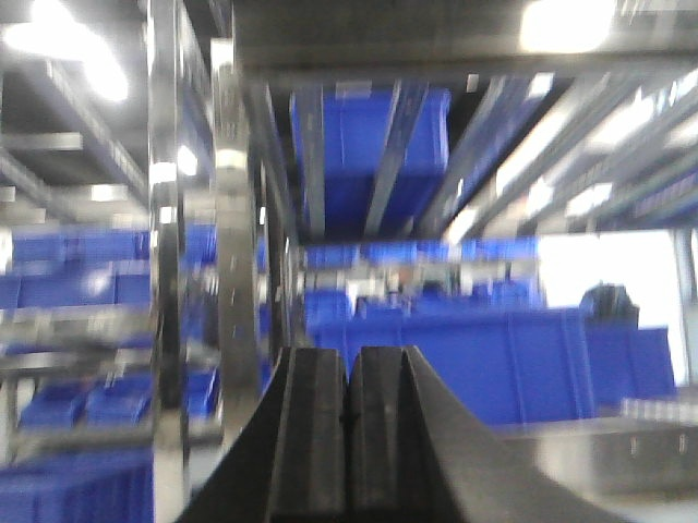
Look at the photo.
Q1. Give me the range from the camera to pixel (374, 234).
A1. Roughly 65.1 in.

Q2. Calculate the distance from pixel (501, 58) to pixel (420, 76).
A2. Roughly 3.3 in.

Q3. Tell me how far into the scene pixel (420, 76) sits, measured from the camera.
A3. Roughly 22.2 in.

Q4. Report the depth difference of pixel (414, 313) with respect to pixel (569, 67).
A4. Roughly 5.0 in.

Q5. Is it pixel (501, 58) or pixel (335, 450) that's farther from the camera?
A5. Pixel (501, 58).

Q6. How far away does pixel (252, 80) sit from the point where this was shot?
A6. Roughly 22.5 in.

